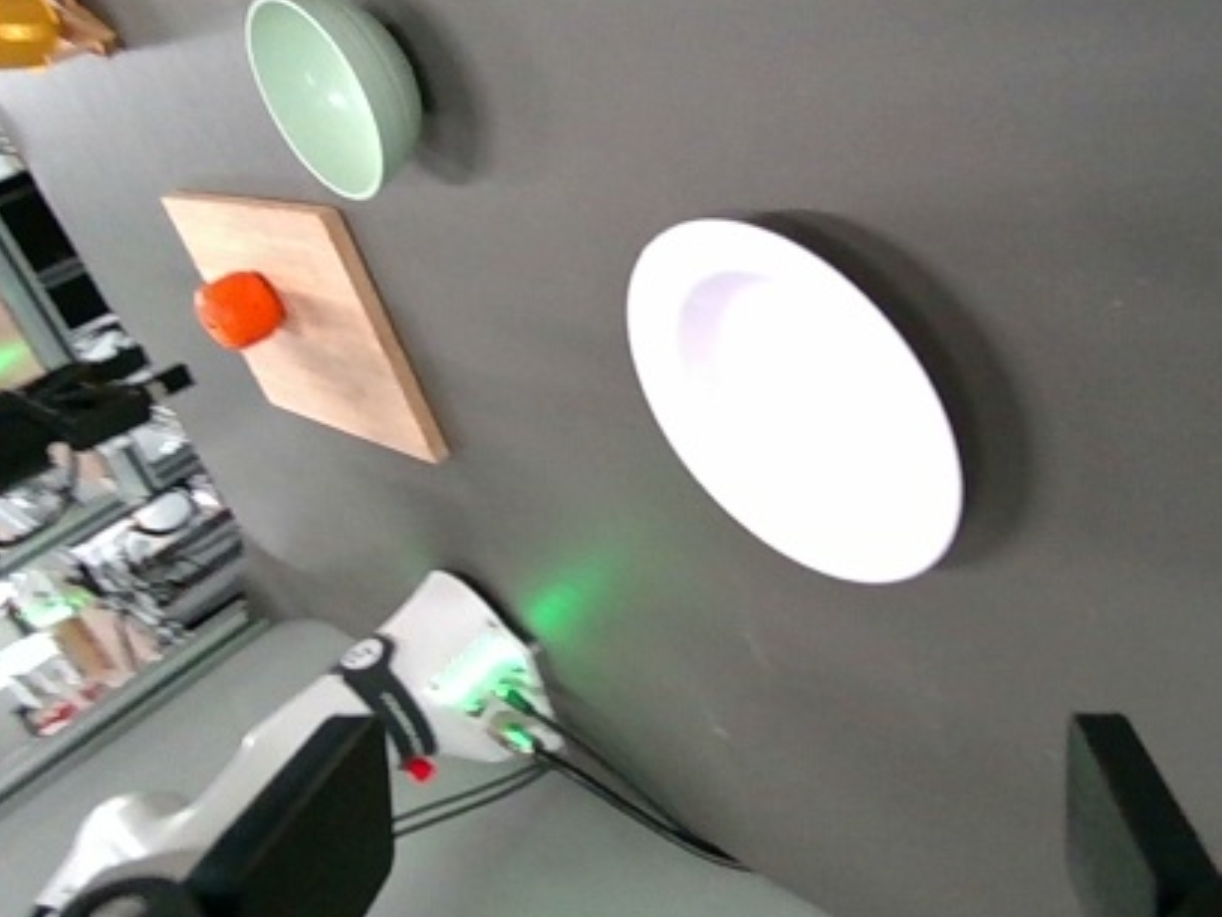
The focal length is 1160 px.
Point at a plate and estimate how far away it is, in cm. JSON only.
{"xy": [784, 386], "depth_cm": 63.6}
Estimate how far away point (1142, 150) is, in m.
0.434
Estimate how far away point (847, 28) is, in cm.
49.4
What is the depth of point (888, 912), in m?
0.901
